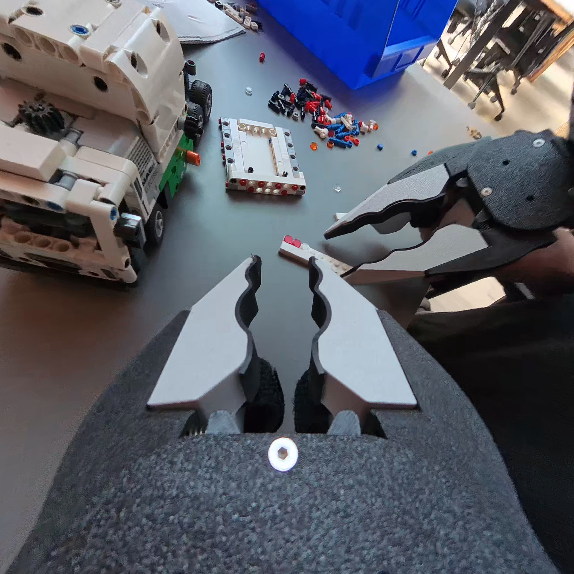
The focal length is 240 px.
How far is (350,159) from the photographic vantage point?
284 mm

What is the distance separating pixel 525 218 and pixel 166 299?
0.236m

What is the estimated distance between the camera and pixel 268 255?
202mm

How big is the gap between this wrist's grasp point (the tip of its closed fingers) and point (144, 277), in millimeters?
99

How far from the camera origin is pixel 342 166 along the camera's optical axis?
0.275 m

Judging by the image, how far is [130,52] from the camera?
0.105 m

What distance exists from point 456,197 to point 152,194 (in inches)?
8.40

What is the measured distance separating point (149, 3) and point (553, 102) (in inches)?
206.64

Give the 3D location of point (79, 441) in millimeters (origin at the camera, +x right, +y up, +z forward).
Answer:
(-49, -36, 57)

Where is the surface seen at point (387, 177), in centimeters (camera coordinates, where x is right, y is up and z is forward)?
(12.2, 13.3, 29.2)

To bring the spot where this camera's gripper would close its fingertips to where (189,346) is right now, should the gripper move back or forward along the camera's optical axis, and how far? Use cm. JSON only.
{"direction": "back", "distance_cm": 7.3}

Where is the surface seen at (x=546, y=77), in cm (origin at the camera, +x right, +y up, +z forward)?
(385.8, 310.7, 357.8)

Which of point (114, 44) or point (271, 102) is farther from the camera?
point (271, 102)

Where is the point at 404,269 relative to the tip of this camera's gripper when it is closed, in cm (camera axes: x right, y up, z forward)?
(8.5, -0.2, 2.2)

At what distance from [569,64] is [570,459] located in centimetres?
711.2

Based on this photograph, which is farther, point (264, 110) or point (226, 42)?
point (226, 42)

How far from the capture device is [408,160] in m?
0.321

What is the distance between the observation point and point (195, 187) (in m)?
0.206

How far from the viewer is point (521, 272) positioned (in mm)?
187

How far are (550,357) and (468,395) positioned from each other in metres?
0.054

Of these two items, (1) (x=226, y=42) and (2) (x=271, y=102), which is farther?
(1) (x=226, y=42)

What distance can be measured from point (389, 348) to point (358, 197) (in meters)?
0.223

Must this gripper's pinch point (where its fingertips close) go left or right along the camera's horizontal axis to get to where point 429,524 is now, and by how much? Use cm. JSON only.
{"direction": "right", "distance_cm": 2.4}

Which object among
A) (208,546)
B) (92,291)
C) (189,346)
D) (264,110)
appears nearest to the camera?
(208,546)

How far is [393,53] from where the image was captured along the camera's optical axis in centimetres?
31.4

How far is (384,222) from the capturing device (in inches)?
8.07

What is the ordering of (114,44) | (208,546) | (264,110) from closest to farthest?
(208,546)
(114,44)
(264,110)
